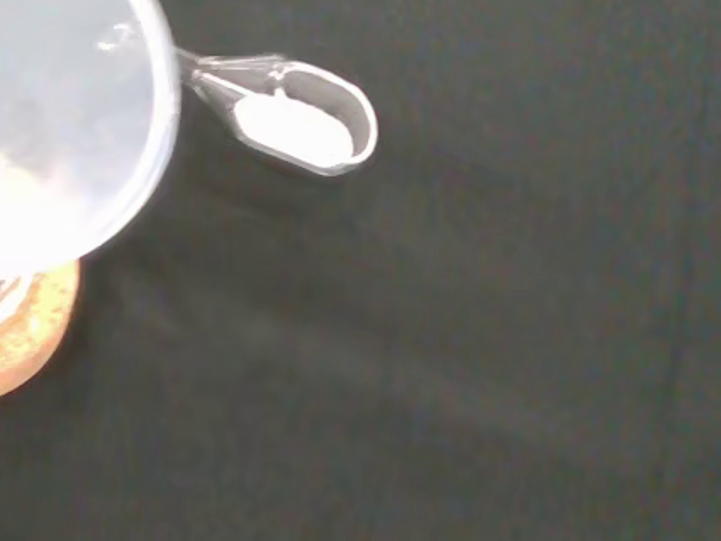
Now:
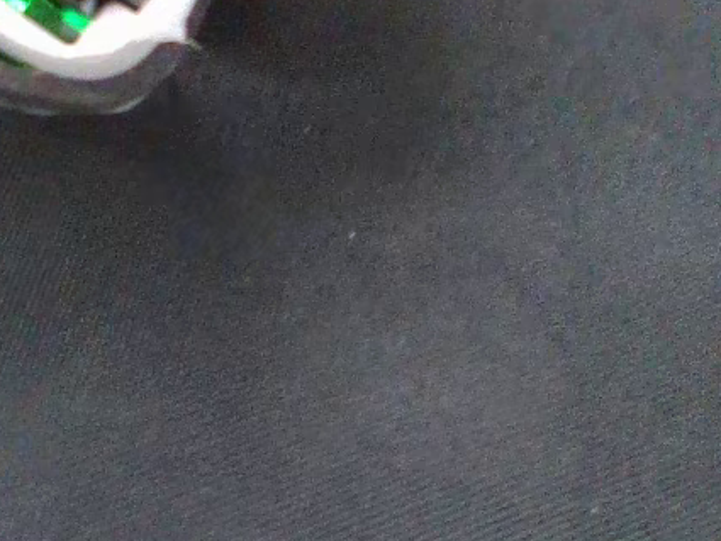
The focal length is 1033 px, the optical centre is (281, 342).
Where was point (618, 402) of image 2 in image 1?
[399, 356]
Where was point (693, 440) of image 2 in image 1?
[419, 369]
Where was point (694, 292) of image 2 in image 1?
[427, 322]
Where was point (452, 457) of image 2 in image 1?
[350, 369]
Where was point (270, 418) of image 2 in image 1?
[298, 354]
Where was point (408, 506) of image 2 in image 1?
[336, 383]
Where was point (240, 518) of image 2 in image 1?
[289, 383]
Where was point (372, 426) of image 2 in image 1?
[327, 359]
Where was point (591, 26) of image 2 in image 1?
[407, 224]
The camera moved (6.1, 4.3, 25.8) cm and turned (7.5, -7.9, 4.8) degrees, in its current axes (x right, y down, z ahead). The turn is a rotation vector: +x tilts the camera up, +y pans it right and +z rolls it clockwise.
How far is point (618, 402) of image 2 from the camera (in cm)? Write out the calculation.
Match in image 1: (399, 356)
Lens distortion: small
Corrected for the turn = (399, 356) rotated by (-7.5, 7.9, -4.8) degrees = (555, 478)
Parallax in y = 478 - 402 = 76 px
Pixels from centre = 478 - 342 = 136 px
Depth = (focal length * move down - pixels from centre * move ahead) / parallax = (1033 * 4.3 - 136 * 25.8) / 76 = (4441.9 - 3508.8) / 76 = 933.1 / 76 = 12.3 cm
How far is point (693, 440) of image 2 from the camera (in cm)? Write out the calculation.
Match in image 1: (419, 369)
Lens distortion: small
Corrected for the turn = (419, 369) rotated by (-7.5, 7.9, -4.8) degrees = (578, 490)
Parallax in x = 578 - 693 = -115 px
Pixels from centre = 578 - 281 = 297 px
Depth = (focal length * move right - pixels from centre * move ahead) / parallax = (1033 * 6.1 - 297 * 25.8) / (-115) = (6301.3 - 7662.6) / (-115) = -1361.3 / (-115) = 11.8 cm
